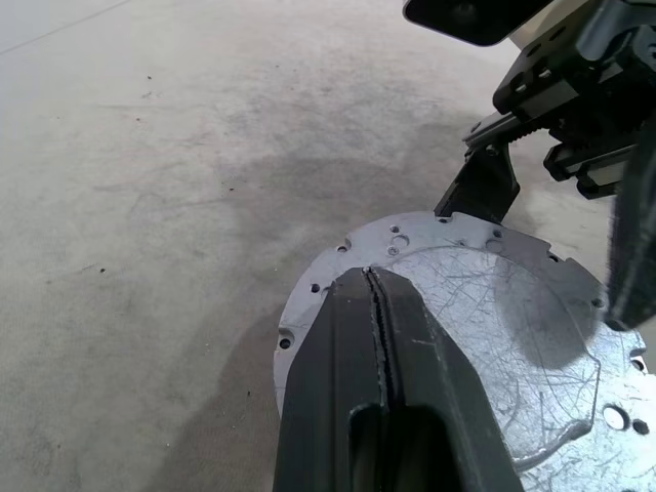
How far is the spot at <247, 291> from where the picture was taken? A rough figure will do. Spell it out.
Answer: fifteen centimetres
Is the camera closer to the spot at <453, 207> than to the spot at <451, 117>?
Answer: yes
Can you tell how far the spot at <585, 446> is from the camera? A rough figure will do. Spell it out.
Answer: nine centimetres
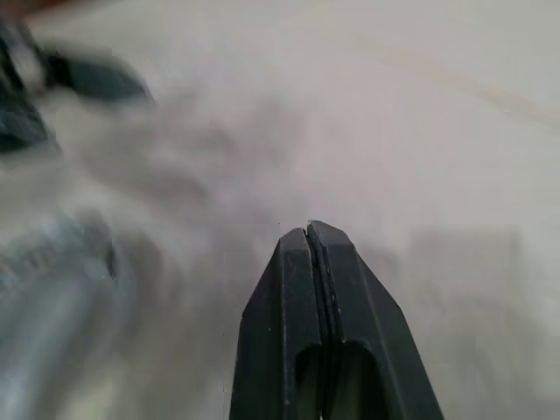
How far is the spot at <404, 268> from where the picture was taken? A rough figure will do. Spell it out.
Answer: nineteen centimetres
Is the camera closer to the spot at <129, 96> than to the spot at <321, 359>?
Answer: no
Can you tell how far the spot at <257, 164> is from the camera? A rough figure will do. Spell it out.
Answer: twenty-seven centimetres
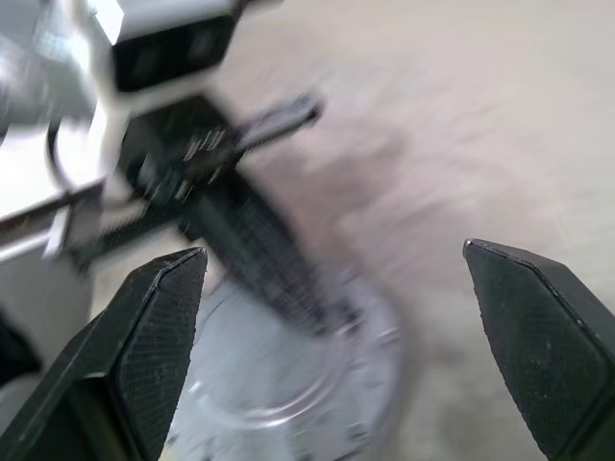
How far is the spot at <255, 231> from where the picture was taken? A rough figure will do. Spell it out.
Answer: fifteen centimetres
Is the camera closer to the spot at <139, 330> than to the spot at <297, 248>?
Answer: yes
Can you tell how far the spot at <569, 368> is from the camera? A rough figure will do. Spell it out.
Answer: six centimetres
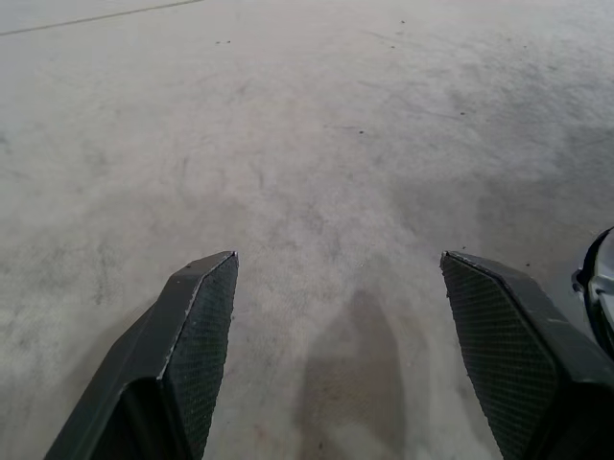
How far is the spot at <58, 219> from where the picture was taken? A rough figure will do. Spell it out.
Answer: thirteen centimetres
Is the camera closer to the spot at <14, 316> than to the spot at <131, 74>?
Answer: yes
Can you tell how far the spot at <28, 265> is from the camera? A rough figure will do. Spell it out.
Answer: twelve centimetres
